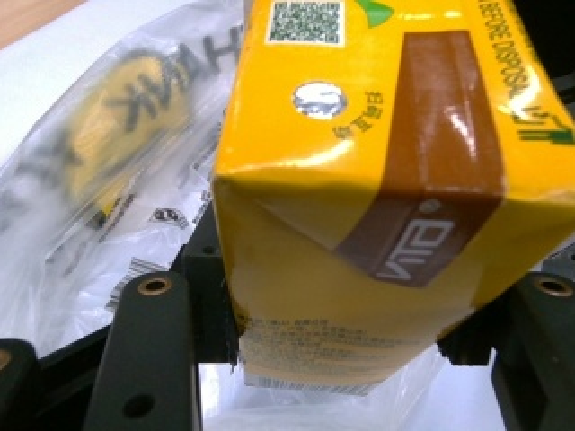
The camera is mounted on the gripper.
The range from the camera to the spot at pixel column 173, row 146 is 9.8 inches.
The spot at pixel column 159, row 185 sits 9.4 inches from the camera.
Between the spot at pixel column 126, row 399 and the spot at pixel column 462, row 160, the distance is 2.0 inches.
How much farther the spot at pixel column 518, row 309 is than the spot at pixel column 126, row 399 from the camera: 0.8 inches.
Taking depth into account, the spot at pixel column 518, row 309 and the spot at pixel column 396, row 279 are 1.1 inches apart.
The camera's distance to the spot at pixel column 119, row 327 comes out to 2.5 inches.
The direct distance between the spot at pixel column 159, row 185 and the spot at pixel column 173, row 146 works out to 1.1 inches.
